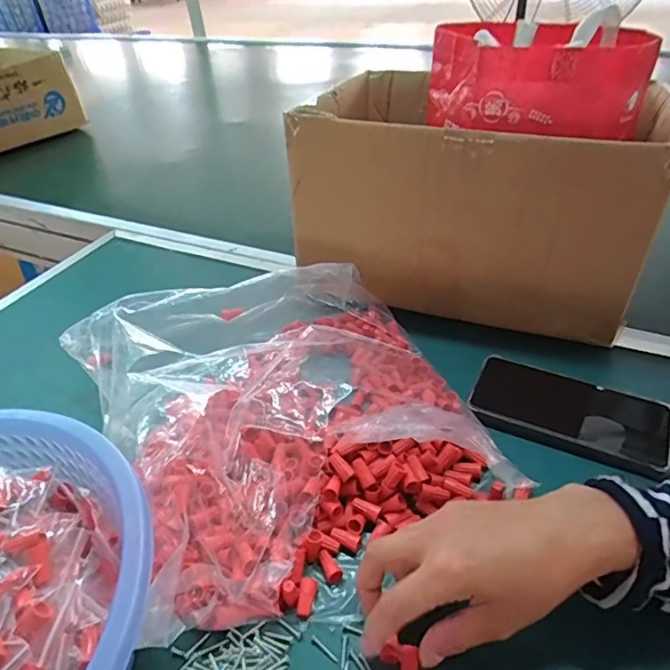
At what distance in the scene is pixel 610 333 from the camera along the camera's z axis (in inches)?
19.91

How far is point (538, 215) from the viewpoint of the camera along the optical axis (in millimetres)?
459

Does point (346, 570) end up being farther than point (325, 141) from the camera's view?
No

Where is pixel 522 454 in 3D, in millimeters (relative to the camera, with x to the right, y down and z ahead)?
(161, 102, 438)

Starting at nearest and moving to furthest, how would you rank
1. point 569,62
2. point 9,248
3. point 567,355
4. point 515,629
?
1. point 515,629
2. point 569,62
3. point 567,355
4. point 9,248

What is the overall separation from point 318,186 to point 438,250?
0.454ft

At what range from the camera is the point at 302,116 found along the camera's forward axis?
489 mm

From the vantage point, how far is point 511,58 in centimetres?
43.9

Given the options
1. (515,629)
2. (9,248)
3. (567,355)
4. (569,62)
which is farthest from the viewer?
(9,248)

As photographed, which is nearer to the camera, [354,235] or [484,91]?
[484,91]

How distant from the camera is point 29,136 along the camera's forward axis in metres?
1.074

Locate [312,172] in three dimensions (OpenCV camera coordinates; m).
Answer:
(-0.023, -0.163, 0.513)

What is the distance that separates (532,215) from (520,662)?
348mm

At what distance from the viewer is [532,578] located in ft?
0.901

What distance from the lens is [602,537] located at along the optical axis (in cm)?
28.0

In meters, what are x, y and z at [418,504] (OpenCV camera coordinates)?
(0.063, 0.128, 0.388)

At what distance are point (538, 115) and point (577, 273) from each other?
0.148 metres

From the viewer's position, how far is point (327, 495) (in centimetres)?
38.1

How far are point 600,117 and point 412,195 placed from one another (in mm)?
182

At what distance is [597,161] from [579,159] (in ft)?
0.043

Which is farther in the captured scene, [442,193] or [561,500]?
[442,193]

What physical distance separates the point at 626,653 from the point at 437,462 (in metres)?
0.163

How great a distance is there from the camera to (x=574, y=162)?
1.357 feet
